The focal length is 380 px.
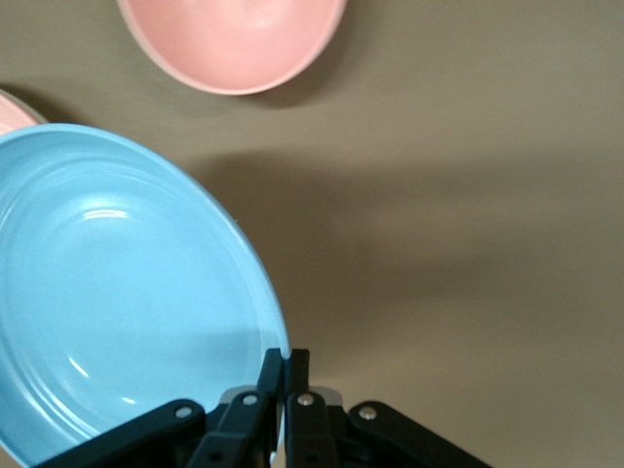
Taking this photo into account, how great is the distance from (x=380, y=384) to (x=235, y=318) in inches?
8.81

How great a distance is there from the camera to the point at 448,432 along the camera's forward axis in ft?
1.16

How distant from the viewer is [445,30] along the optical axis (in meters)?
0.27

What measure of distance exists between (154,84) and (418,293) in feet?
0.88

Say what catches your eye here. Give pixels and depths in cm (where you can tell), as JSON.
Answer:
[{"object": "pink bowl", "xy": [234, 39], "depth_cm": 26.5}, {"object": "blue plate", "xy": [117, 292], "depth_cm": 17.3}, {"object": "pink plate", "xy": [12, 109]}]

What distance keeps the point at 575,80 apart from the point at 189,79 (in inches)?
10.61

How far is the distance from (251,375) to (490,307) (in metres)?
0.23

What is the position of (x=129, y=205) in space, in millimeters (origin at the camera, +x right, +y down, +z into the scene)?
(-80, -13, 161)

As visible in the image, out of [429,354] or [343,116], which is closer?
[343,116]

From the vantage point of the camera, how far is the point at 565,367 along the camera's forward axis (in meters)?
0.33

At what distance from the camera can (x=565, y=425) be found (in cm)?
34.7

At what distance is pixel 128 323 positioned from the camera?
0.576 ft

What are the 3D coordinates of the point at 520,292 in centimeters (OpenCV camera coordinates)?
(17.1, 4.7, 31.2)

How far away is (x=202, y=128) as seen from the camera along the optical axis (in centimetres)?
29.2

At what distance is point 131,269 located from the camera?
0.557 ft

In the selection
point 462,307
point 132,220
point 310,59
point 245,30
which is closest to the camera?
point 132,220

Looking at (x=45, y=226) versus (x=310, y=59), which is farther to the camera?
(x=310, y=59)

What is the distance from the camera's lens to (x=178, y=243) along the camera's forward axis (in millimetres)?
163
